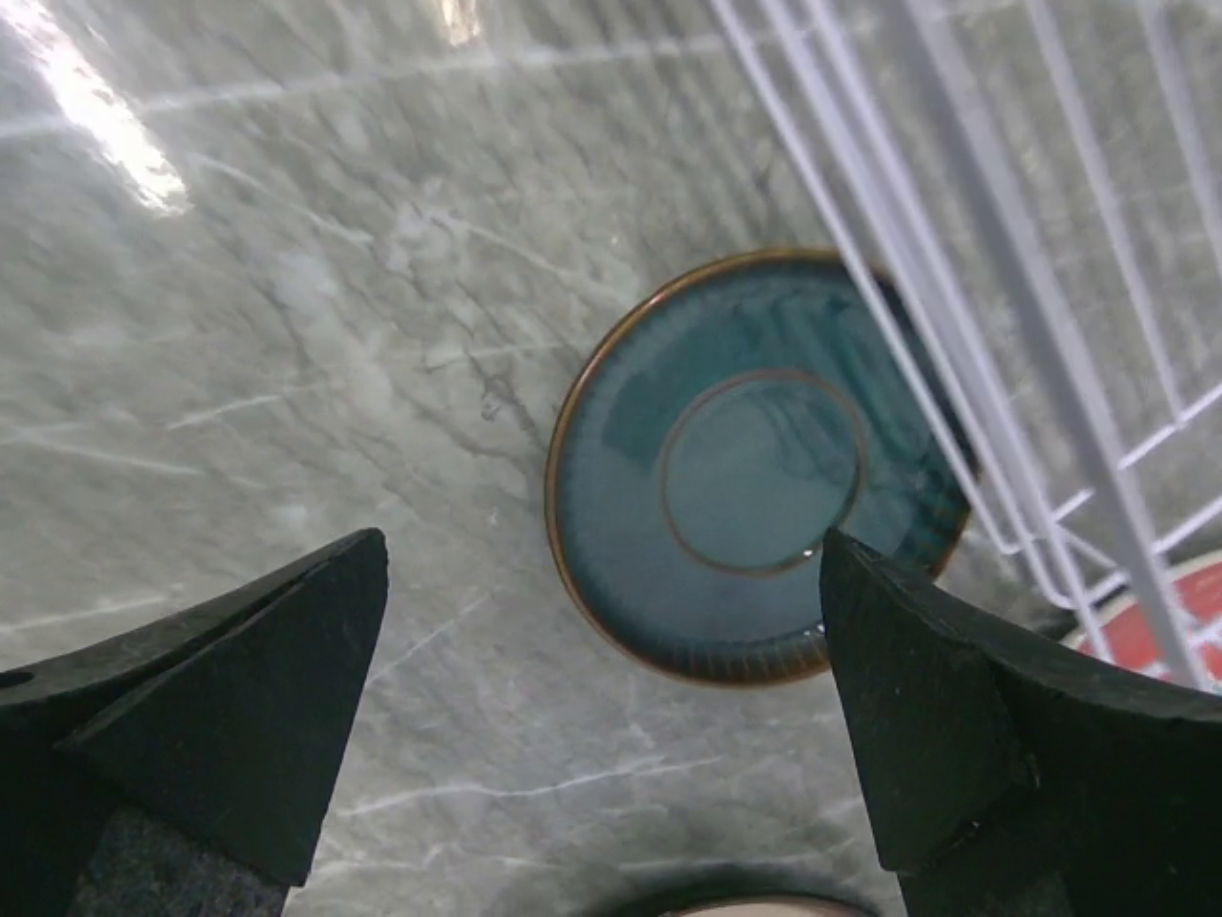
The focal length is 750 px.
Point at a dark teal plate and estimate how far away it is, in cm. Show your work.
Location: (745, 419)
Edges: (561, 572), (910, 390)
Size in the image = √((910 − 561)² + (572 − 390)²) = 394 px
Physical size ≈ 12.5 cm
Depth = focal length × physical size / size in the image = 750 × 12.5 / 394 = 23.8 cm
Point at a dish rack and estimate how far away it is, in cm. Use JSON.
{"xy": [936, 161], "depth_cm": 22.5}
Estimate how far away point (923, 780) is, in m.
0.095
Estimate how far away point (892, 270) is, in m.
0.232
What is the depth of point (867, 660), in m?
0.117
